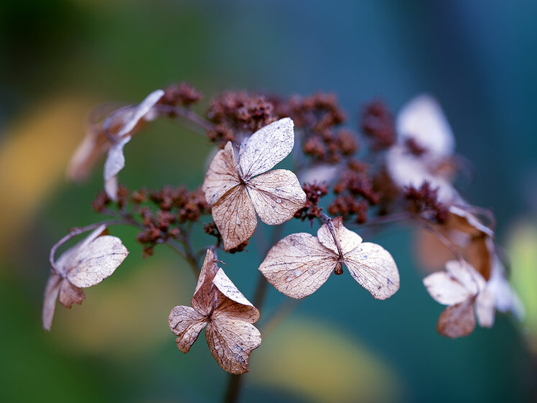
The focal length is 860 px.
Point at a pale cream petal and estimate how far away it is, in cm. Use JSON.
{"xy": [298, 265], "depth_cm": 18.5}
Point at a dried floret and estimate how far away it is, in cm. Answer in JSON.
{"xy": [327, 258], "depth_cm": 18.7}
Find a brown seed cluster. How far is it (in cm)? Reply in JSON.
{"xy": [319, 126], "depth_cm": 22.4}
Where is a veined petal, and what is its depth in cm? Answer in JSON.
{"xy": [266, 148], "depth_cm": 18.7}
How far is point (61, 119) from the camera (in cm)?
38.4
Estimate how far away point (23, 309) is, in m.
0.40
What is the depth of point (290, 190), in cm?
18.4
